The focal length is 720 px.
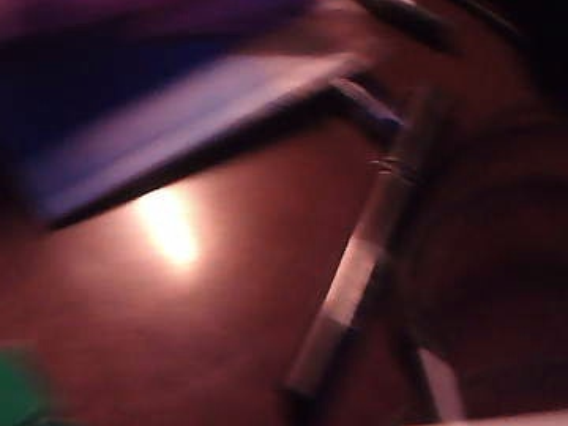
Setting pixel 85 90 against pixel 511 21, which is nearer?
pixel 85 90

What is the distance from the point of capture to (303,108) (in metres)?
0.28

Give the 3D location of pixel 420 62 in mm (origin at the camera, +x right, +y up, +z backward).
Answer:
(56, 62, -301)

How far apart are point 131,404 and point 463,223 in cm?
12.9

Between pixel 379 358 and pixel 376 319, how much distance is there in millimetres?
13

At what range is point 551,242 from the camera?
0.26 meters

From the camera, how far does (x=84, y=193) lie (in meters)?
0.23

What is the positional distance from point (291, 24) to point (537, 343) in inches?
5.81

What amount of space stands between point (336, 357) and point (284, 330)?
17 mm

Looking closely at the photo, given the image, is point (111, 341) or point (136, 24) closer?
point (111, 341)

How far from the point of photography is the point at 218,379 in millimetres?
206

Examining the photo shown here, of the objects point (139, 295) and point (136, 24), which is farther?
point (136, 24)

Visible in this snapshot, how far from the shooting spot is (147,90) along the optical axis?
0.26 meters

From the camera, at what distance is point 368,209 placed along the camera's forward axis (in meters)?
0.25

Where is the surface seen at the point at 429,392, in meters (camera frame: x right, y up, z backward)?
(0.042, -0.052, -0.215)

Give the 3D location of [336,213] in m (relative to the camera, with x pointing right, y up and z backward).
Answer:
(0.018, 0.000, -0.249)

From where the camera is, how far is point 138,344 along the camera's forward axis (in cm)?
20.8

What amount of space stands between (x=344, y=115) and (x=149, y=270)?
0.10 meters

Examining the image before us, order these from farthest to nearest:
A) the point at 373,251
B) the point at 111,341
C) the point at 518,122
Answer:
1. the point at 518,122
2. the point at 373,251
3. the point at 111,341

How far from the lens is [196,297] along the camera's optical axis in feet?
0.72

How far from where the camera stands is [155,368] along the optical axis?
0.20 meters

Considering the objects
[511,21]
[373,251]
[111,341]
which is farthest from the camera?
[511,21]
